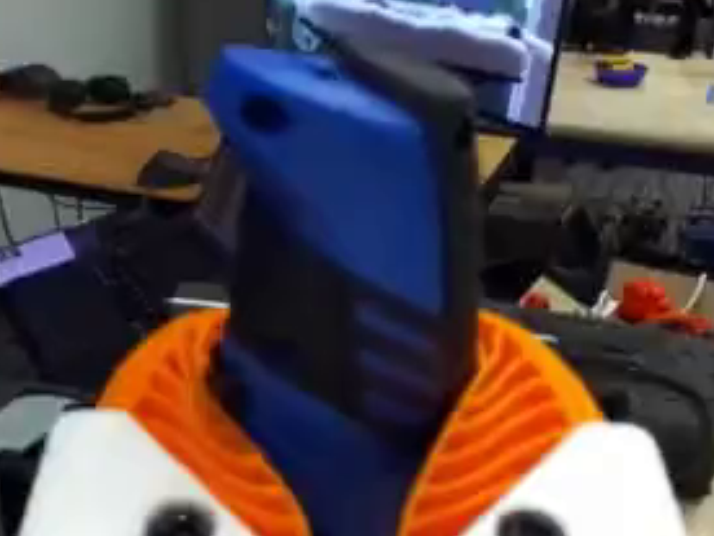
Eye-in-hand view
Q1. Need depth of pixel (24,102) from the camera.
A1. Depth: 2.16 metres.

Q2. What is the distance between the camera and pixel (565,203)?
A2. It's roughly 2.81 metres from the lens.

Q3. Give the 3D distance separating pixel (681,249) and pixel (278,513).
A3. 2.88 metres or so.

